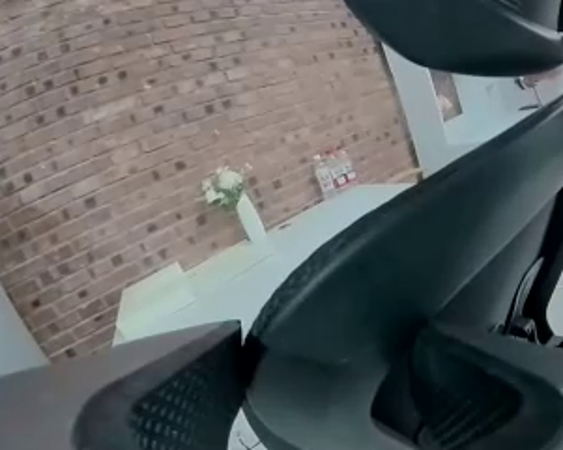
Guess how far the spot at pixel [202, 189] is from the lens. Reply in plain English.
Roughly 1.121 metres.
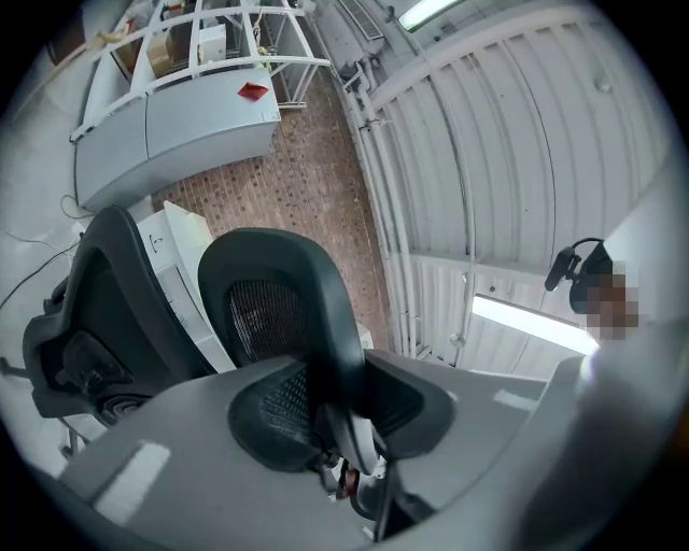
Guess how far the spot at pixel [364, 293] is from the lens. Reply in plain English.
Roughly 2.154 metres.
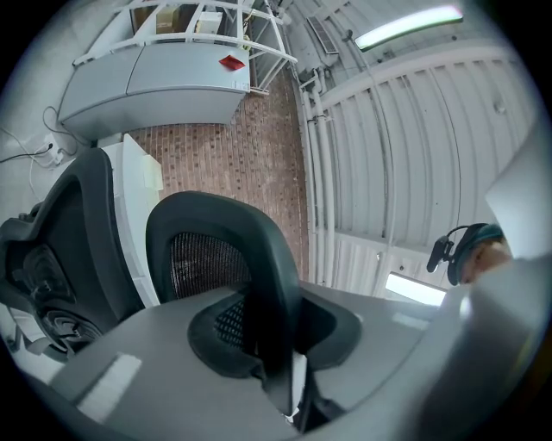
Guess how far the spot at pixel [381, 147] is from the lens. Reply in plain English.
Roughly 1.161 metres.
